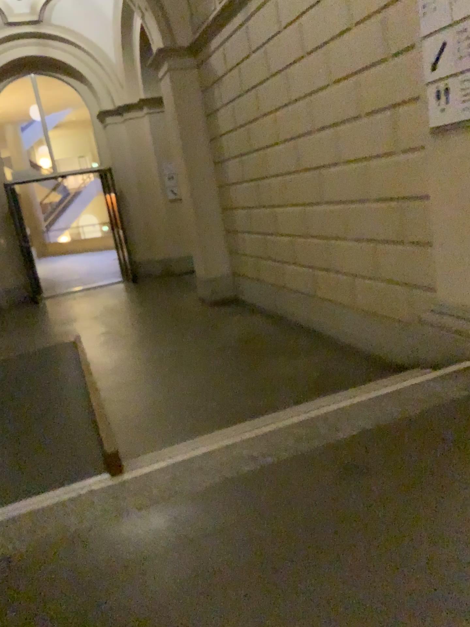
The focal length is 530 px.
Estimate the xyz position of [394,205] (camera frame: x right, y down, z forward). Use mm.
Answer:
(1031, -649, 3385)

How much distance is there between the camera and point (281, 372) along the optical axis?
13.4 feet

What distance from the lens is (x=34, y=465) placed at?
2.46 m

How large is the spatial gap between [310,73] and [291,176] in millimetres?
936

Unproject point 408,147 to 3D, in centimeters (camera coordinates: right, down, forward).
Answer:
(103, -94, 309)

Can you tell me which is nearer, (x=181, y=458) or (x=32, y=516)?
(x=32, y=516)

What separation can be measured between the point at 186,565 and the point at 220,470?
1.69 feet

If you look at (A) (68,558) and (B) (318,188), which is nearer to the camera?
(A) (68,558)

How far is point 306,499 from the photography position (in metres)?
1.78

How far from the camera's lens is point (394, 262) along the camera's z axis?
3.53m

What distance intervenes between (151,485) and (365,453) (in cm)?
83

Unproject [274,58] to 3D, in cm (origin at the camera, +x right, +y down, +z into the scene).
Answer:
(34, -209, 444)

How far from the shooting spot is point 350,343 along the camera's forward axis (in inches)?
171

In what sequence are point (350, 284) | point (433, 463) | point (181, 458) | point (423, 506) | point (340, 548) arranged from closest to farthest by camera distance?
point (340, 548)
point (423, 506)
point (433, 463)
point (181, 458)
point (350, 284)

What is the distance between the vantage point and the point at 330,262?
4.39 metres

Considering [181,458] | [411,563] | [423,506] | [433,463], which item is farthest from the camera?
[181,458]

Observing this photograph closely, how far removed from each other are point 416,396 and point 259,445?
774 mm

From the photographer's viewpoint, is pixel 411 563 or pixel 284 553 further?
pixel 284 553

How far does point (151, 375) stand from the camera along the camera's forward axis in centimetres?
447

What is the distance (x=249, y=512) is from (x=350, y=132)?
9.09 ft

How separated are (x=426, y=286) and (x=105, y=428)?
2.07 metres

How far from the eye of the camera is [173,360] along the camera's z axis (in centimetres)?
477

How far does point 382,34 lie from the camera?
3.10 metres
